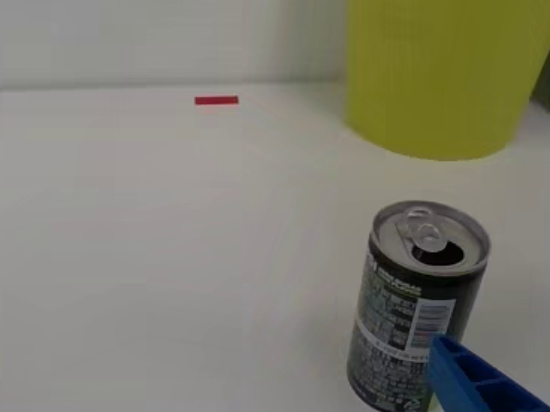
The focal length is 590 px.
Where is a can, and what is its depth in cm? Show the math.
Pixel: (414, 308)
Edges: (360, 295), (467, 322)
Span in pixels = sqrt((467 - 360)^2 + (322 - 295)^2) = 110 px
Real span: about 4.9 cm
Depth = focal length * real span / span in pixels = 590 * 4.9 / 110 = 26.3 cm
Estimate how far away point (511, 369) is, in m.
0.322
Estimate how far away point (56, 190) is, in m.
0.484
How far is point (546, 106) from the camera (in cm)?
58.9
